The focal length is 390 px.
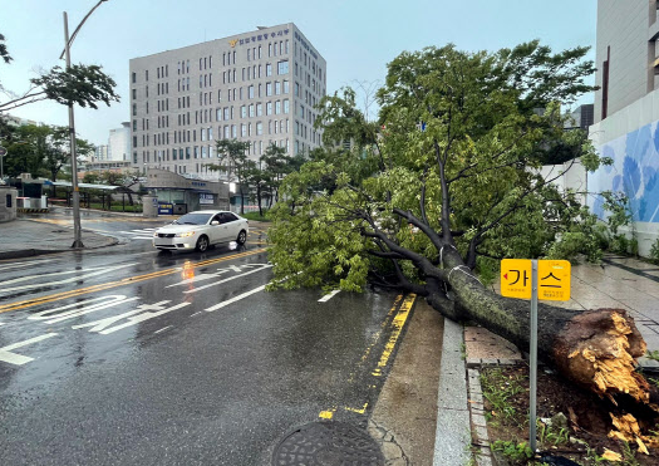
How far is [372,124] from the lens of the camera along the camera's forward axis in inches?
491

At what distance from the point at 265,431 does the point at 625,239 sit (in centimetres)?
1380

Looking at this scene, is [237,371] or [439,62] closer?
[237,371]

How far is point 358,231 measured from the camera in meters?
7.92

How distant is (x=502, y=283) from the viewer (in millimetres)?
2943

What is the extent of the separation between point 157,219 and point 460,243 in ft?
105

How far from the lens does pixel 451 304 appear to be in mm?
6422

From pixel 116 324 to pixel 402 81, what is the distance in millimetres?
15419

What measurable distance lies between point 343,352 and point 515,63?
55.5 ft

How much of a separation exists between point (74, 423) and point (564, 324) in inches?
178

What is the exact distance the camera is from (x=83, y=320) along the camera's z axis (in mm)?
6269

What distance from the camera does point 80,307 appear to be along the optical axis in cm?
710

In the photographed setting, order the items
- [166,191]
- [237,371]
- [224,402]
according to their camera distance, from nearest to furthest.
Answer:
[224,402] < [237,371] < [166,191]

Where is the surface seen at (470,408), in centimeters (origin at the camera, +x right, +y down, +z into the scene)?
(128, 160, 349)

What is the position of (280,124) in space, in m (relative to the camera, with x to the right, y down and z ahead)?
(-10.05, -22.05, 80.22)

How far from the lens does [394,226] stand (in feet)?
29.0

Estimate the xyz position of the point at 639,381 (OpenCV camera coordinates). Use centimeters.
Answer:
(252, 121, 315)

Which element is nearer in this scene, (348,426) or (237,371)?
(348,426)

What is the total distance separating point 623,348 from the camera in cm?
323

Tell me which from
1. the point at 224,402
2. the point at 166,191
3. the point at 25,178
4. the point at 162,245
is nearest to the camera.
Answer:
the point at 224,402

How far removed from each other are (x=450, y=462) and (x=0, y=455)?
335cm

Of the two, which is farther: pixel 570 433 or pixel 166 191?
pixel 166 191

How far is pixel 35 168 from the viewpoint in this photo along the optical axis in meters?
44.0
